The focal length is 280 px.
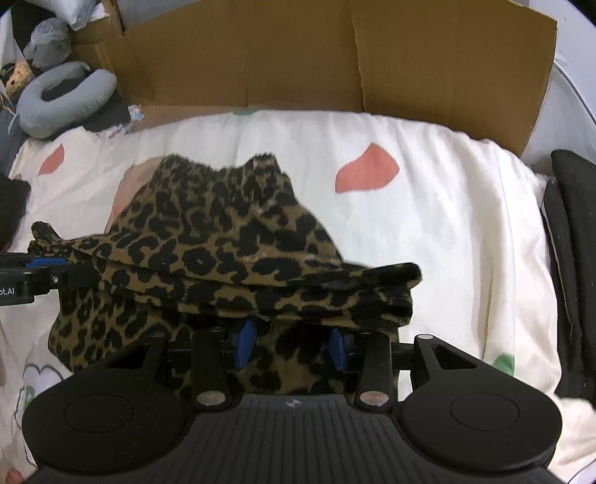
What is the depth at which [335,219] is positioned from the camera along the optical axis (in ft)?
0.76

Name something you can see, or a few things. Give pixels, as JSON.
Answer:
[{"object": "grey neck pillow", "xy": [63, 101]}, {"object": "garment", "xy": [209, 238]}]

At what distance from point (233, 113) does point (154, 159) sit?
0.14 m

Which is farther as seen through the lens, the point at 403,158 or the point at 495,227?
the point at 403,158

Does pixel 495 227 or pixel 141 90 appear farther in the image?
pixel 141 90

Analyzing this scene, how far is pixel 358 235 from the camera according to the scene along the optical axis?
221 millimetres

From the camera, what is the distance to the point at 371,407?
53mm

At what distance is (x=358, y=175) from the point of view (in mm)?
257

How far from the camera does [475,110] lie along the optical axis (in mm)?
252

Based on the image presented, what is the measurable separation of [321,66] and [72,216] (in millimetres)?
414

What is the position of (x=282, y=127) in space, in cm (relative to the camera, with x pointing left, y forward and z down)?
(2.3, 32.6, -16.5)

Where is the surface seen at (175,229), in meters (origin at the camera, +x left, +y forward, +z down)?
(0.096, 0.198, -0.021)

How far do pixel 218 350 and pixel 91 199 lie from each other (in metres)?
0.38

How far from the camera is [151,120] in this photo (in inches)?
18.10

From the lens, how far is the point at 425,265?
193 mm

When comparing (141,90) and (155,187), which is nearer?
(155,187)

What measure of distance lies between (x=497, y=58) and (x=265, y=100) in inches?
13.48

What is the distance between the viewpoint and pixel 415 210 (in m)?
0.22
